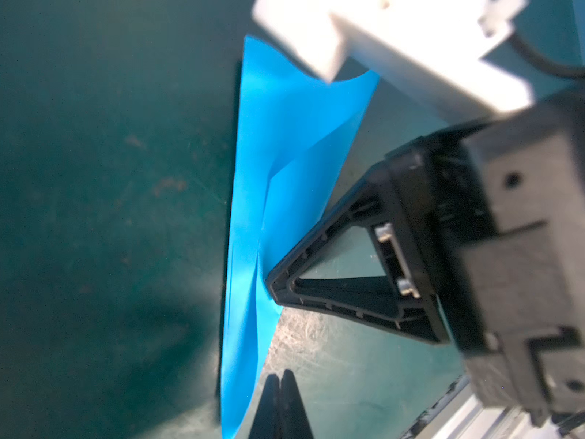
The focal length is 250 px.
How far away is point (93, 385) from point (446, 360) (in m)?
0.24

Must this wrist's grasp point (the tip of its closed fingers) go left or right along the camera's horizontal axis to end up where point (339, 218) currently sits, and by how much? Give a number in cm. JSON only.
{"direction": "right", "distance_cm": 2.5}

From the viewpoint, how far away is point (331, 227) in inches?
4.13

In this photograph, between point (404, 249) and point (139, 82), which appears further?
point (139, 82)

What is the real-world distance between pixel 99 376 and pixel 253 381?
0.230ft

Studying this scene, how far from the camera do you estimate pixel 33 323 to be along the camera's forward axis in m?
0.09

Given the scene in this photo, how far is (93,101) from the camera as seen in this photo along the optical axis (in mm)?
104

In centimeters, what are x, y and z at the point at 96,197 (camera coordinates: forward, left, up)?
(10.2, 8.5, 0.9)

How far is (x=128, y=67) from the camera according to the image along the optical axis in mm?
112

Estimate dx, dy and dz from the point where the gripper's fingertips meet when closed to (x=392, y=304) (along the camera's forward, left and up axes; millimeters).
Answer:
(8, -46, 23)

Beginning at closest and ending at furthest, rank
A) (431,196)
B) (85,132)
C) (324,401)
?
(431,196), (85,132), (324,401)

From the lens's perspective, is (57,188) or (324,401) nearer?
(57,188)

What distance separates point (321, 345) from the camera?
0.493ft

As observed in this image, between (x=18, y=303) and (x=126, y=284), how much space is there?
1.42 inches

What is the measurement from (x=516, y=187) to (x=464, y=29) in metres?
0.06

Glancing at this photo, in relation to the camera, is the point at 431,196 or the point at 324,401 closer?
the point at 431,196

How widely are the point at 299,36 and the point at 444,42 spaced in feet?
0.14

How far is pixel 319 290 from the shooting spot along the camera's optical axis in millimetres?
118

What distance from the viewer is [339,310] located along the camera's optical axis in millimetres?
116

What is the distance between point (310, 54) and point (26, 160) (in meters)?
0.11

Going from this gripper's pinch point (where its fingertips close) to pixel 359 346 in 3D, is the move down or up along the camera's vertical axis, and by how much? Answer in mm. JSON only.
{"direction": "down", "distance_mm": 25}

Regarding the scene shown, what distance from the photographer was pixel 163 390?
0.355 feet

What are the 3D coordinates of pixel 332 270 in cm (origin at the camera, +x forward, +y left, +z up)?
(15.8, -2.5, -3.1)

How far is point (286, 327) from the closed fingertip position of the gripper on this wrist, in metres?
0.05

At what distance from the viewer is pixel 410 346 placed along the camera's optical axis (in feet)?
0.61

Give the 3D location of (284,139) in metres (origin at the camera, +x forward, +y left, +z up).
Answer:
(0.146, 0.005, 0.043)

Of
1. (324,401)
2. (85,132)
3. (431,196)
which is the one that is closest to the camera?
(431,196)
